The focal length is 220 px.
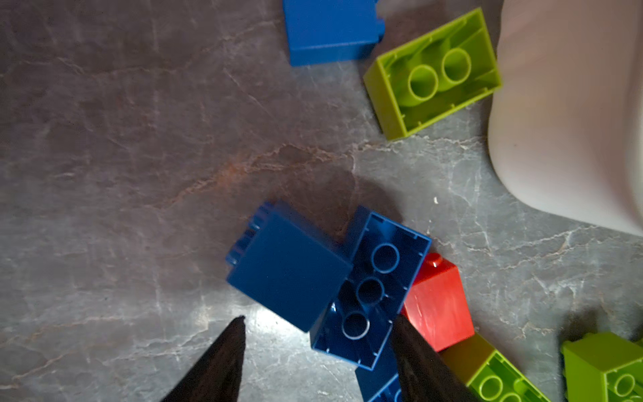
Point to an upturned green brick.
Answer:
(604,368)

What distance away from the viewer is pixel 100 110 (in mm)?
102

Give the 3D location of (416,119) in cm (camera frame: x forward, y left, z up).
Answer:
(9.9, -4.3, 3.3)

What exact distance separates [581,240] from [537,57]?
4.54 inches

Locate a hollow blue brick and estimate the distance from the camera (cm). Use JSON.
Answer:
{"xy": [375, 296], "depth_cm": 10.5}

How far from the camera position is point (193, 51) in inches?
4.06

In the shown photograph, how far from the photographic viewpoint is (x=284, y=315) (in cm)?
8.9

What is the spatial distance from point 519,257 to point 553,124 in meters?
0.085

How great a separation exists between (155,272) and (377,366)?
12.1 cm

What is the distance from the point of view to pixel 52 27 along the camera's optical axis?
0.096m

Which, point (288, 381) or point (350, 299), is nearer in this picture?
point (350, 299)

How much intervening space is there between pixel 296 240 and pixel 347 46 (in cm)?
8.0

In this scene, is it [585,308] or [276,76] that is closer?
[276,76]

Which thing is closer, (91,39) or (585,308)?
(91,39)

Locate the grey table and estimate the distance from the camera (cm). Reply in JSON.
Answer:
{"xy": [121, 139], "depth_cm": 10.4}

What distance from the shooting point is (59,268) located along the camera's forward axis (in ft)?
0.353

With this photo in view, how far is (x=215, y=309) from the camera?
0.118 m

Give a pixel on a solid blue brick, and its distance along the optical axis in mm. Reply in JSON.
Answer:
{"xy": [289, 271], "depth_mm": 87}

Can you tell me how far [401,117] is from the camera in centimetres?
9.4

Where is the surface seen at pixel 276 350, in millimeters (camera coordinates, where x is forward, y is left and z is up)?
(124, 23, -77)

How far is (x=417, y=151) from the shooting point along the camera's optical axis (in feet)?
0.393
